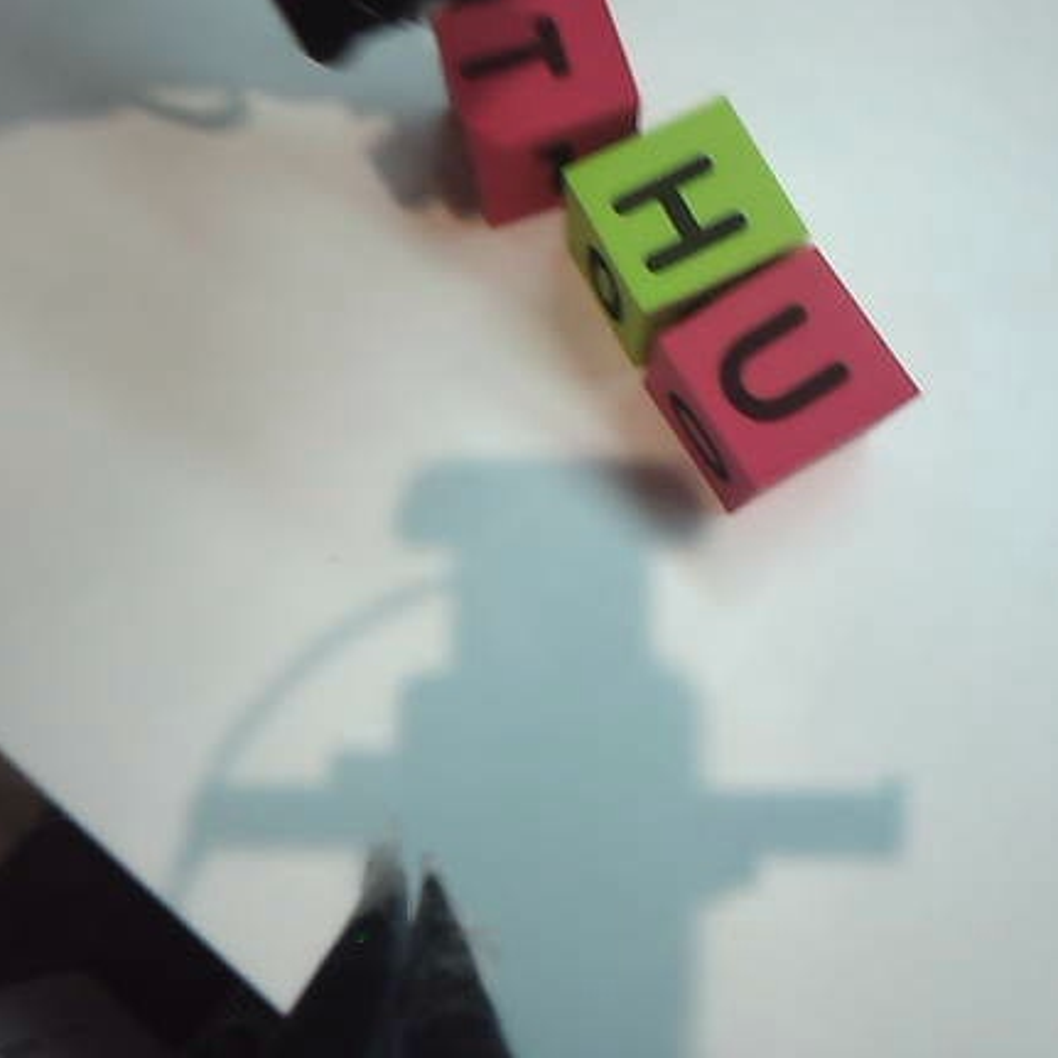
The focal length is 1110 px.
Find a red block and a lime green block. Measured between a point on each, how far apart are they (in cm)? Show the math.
Red block: pixel (541, 87), depth ≈ 32.8 cm
Lime green block: pixel (678, 209), depth ≈ 31.6 cm
Difference across the image ≈ 5.5 cm
Depth difference = 32.8 − 31.6 = 1.2 cm
Straight-line distance = √(difference across the image² + depth difference²) = √(5.5² + 1.2²) = 5.6 cm
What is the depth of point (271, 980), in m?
0.320
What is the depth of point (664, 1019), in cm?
31.0
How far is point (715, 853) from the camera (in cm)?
32.0
